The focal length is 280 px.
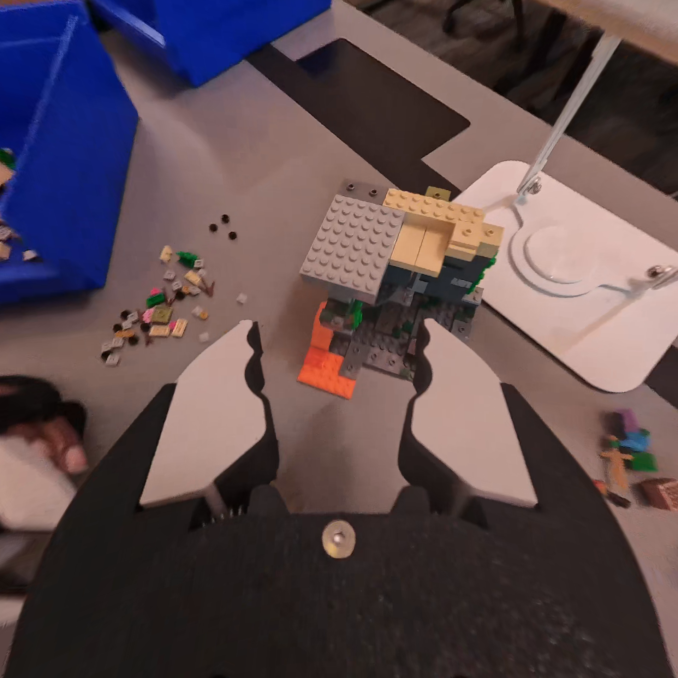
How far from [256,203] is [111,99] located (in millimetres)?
205

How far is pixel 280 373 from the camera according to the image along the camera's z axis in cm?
25.0

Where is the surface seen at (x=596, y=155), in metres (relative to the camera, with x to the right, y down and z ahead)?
(0.288, -0.206, 0.318)

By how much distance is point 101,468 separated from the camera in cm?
6.5

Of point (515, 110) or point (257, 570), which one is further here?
point (515, 110)

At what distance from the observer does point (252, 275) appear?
0.286 metres

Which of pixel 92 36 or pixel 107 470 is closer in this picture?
pixel 107 470

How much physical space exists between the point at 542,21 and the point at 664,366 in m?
2.426

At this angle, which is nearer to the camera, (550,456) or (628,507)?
(550,456)

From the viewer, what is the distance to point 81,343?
0.268 meters

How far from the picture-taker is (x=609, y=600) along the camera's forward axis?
0.046m

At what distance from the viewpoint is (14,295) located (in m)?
0.262

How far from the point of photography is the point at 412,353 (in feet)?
0.764

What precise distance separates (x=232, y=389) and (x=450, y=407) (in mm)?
64

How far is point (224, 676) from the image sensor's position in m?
0.037

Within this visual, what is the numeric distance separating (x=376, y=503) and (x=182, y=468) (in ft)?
0.611

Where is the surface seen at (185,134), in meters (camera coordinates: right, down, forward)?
(-0.194, -0.259, 0.361)
